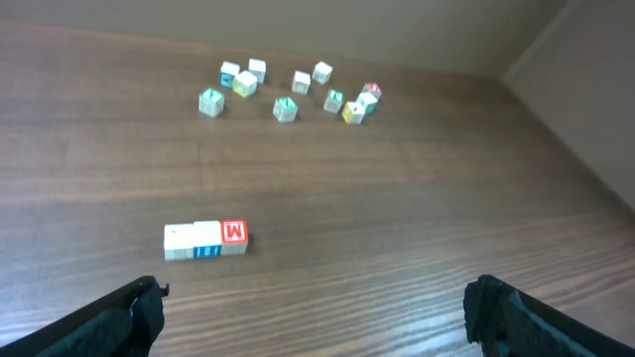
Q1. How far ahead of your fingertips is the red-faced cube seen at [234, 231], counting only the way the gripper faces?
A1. 24.4 centimeters

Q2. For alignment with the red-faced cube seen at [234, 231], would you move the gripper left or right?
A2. left

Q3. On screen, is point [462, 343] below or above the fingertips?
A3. below

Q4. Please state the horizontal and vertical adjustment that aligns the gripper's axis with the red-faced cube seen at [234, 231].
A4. left 9.9 centimeters / down 15.1 centimeters

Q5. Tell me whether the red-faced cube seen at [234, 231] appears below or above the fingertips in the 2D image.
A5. above

